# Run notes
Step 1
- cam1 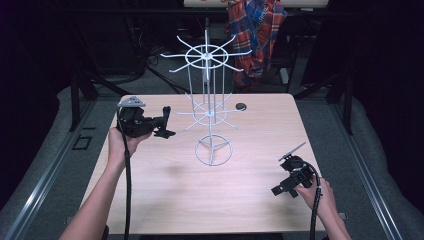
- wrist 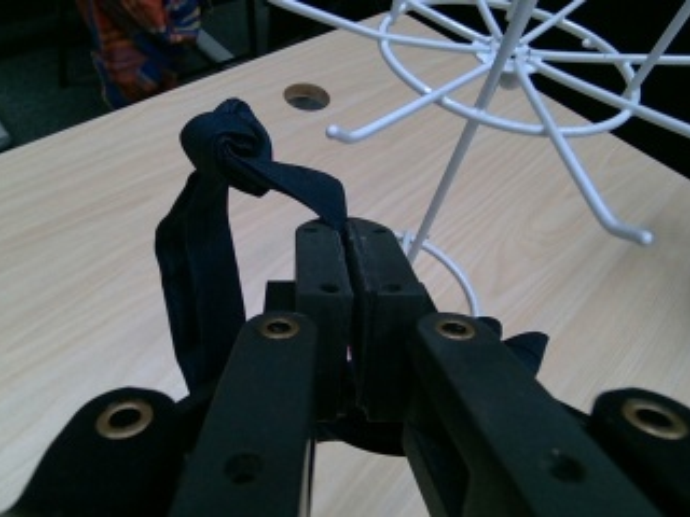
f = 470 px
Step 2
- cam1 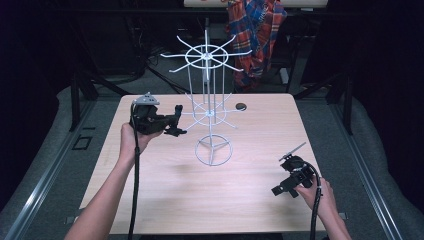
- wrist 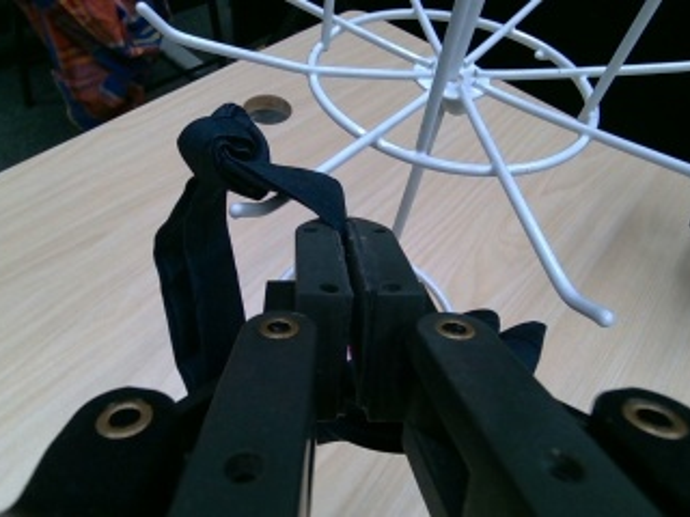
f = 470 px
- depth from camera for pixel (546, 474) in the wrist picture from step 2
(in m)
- 0.051 meters.
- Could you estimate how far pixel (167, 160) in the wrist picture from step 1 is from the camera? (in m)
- 0.403 meters.
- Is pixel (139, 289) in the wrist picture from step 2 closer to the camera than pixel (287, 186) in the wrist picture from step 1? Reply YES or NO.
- NO.
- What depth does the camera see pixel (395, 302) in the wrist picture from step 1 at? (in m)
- 0.085 meters.
